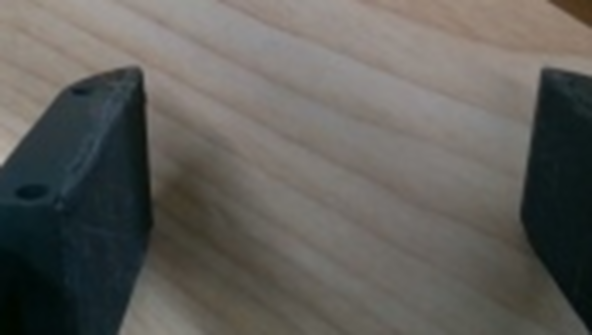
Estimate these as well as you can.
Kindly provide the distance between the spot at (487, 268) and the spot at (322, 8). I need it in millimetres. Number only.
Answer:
50
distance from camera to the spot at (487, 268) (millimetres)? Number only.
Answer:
106
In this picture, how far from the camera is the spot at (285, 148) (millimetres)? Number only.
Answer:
113
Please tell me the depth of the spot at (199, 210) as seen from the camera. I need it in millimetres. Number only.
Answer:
109
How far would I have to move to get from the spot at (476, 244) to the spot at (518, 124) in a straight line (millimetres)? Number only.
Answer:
21
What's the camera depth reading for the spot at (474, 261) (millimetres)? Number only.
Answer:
106
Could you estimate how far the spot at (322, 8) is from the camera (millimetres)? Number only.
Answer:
124
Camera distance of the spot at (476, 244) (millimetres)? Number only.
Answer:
108
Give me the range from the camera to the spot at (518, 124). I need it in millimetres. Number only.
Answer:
116
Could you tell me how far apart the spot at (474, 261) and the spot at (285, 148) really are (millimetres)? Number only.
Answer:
32
